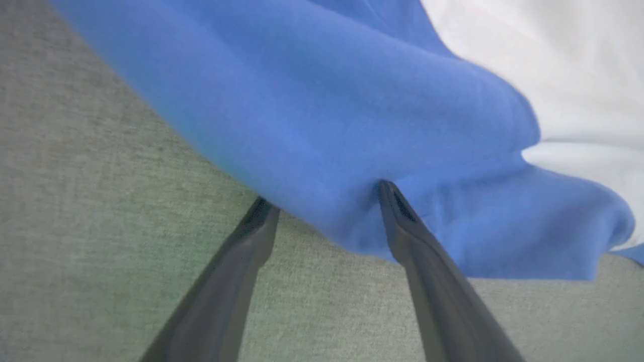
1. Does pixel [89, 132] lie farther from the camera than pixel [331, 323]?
no
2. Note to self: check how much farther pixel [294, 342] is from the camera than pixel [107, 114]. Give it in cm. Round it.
4 cm
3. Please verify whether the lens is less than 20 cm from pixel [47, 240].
yes
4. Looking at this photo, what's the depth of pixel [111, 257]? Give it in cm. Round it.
10 cm
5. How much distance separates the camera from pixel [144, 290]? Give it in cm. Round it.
10 cm
